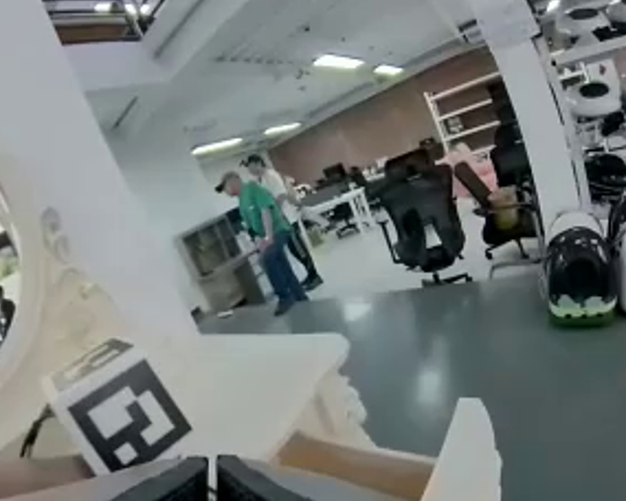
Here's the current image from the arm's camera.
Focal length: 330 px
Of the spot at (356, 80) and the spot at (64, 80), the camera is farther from the spot at (356, 80).
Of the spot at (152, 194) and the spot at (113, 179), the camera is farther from the spot at (152, 194).
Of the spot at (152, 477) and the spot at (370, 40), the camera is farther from the spot at (370, 40).
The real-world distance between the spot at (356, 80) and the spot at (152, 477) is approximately 5.85 m.
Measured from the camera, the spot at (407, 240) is 2.37 m away.
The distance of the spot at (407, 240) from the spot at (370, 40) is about 3.16 m.
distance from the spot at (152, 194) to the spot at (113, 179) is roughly 3.15 m
